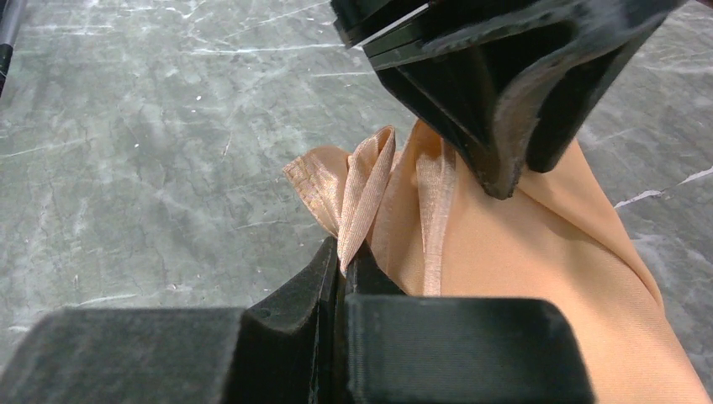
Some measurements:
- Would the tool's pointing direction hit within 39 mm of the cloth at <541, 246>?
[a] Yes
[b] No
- b
